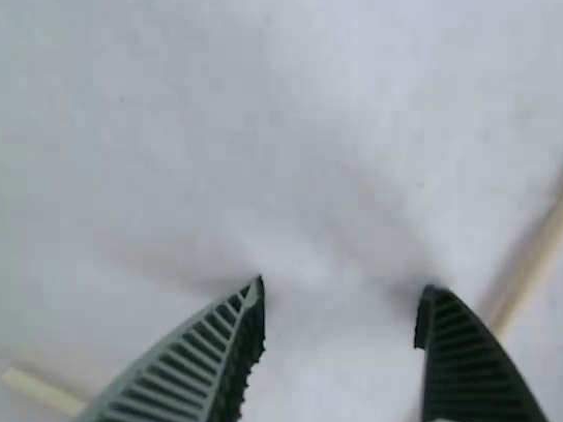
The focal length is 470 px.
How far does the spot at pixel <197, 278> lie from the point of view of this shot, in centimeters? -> approx. 14.0 cm
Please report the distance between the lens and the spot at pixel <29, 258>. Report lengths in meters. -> approx. 0.139 m
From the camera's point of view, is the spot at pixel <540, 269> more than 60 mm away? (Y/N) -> Y
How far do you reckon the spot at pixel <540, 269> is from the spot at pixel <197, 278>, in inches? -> approx. 4.0 in
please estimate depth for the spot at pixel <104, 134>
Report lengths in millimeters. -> approx. 125 mm
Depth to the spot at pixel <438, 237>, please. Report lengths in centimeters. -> approx. 13.3 cm
